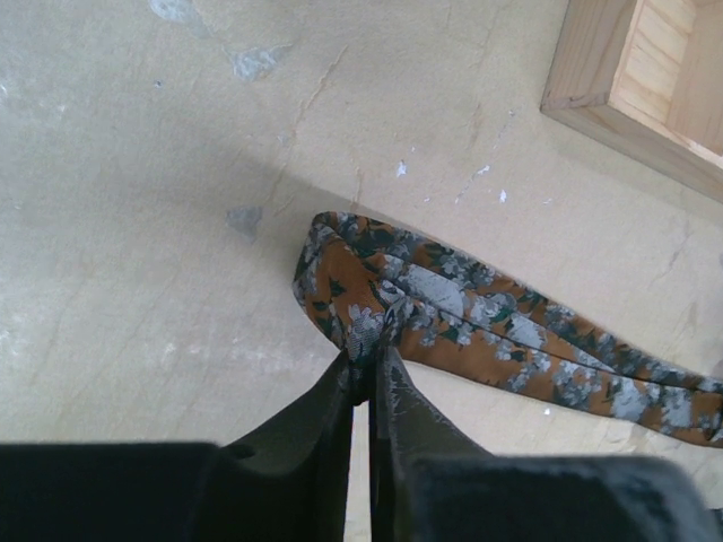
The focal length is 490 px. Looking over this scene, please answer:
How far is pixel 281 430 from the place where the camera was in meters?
0.09

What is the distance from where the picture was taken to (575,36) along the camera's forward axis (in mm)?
268

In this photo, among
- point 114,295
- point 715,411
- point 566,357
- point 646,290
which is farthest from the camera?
point 715,411

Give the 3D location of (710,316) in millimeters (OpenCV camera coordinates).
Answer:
(311, 41, 407)

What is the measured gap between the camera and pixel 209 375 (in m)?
0.24

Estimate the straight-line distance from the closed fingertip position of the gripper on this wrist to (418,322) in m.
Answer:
0.12

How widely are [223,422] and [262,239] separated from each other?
0.305ft

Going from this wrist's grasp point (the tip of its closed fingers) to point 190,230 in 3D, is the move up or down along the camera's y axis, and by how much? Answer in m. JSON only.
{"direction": "up", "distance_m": 0.044}

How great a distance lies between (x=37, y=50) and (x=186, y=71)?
5.0 centimetres

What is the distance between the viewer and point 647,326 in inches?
14.61

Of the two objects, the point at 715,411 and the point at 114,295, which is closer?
the point at 114,295

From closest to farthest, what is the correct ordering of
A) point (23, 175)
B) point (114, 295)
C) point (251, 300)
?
point (23, 175) < point (114, 295) < point (251, 300)

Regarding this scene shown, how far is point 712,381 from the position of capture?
16.61 inches

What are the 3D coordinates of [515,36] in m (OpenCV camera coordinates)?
(0.087, -0.132, 0.267)

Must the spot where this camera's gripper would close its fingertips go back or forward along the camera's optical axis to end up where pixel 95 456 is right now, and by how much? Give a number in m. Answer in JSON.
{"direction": "back", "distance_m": 0.113}

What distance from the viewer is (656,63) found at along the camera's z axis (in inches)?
12.25

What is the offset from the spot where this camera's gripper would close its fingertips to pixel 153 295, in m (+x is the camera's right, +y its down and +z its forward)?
(-0.094, -0.016, 0.071)

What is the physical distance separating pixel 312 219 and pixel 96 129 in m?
0.10

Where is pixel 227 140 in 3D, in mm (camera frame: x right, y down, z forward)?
(-58, -57, 218)

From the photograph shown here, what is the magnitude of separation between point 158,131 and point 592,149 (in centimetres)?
25.7

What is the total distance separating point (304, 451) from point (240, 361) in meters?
0.17

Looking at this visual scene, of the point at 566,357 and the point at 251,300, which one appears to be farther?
the point at 566,357

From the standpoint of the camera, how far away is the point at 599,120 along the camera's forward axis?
0.27 metres

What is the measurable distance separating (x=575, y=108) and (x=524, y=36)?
0.05 m

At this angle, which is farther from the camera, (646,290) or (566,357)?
(646,290)

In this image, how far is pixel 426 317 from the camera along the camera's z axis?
26.8 centimetres

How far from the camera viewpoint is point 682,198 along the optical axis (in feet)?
1.17
